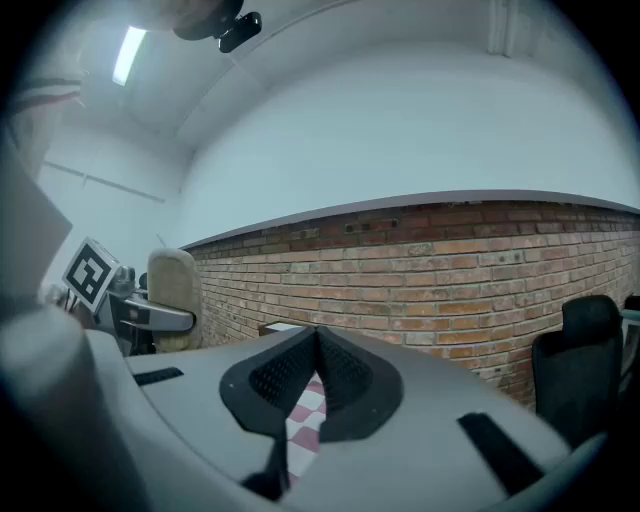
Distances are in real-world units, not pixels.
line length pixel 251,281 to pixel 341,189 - 76 centimeters
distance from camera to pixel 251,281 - 91 centimeters
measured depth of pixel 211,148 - 142 centimeters
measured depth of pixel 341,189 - 56 centimeters
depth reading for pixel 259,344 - 8 centimeters
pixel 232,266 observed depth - 103 centimeters
